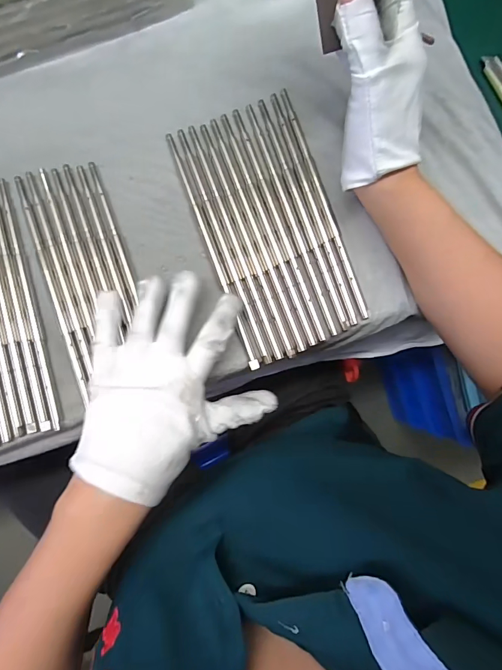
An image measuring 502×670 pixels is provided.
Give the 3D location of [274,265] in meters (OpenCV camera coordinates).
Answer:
(0.019, -0.059, 0.324)

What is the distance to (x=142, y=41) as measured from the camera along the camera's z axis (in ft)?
1.11

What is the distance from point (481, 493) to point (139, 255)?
28.3cm

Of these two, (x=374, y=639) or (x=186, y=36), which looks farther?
(x=186, y=36)

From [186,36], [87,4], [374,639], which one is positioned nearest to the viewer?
[374,639]

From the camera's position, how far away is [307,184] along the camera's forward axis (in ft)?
1.09

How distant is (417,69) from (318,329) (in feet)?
0.62

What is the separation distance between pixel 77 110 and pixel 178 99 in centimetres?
8.8

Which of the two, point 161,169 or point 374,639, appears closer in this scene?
point 374,639

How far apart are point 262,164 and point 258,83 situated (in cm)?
7.5

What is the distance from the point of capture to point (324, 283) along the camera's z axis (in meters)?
0.33

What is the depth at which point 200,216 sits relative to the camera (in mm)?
324

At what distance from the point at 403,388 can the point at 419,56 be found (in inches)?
31.51

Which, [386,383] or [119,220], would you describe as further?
[386,383]

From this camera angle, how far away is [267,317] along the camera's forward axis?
32.2 cm

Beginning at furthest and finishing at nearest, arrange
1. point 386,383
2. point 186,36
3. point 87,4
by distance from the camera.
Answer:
point 386,383, point 186,36, point 87,4

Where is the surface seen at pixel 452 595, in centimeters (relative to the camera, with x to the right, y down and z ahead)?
(8.3, 10.7, 16.8)

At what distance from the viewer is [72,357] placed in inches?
12.16

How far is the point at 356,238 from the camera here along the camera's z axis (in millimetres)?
335

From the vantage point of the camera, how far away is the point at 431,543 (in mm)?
183

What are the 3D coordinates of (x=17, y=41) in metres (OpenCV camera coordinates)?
(-0.193, -0.242, 0.305)

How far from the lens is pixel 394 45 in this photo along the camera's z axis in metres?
0.24

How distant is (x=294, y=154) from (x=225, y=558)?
0.31 meters
